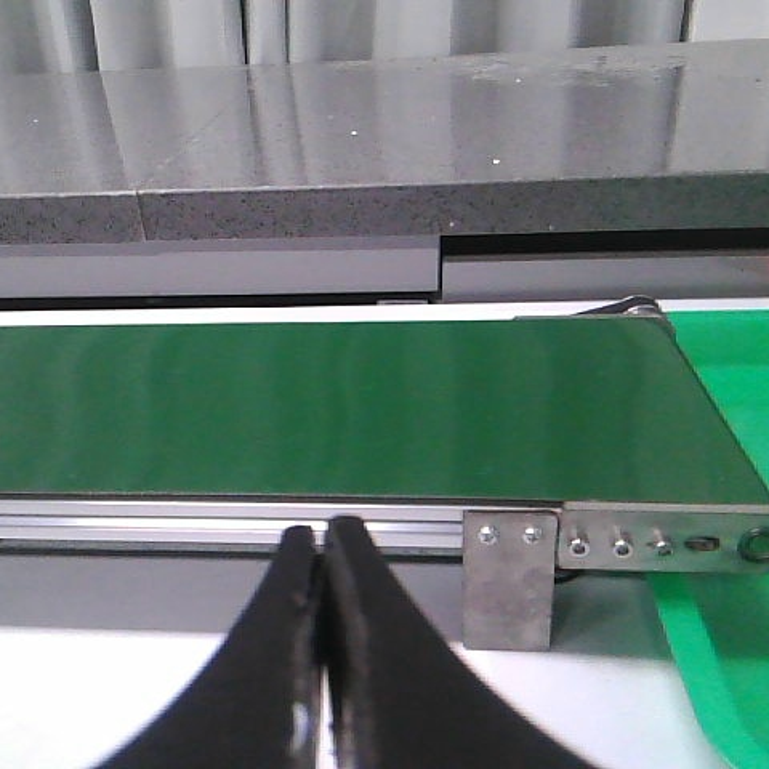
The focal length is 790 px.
Does a leftward nudge carry the green tray located at [748, 640] toward the centre or away from the centre of the image? toward the centre
Sorting detections by x ascending, would the bolted metal end bracket come after or before an object sitting exactly at the image centre? after
Would the horizontal pixel coordinate of the centre be smaller than that of the bolted metal end bracket? yes
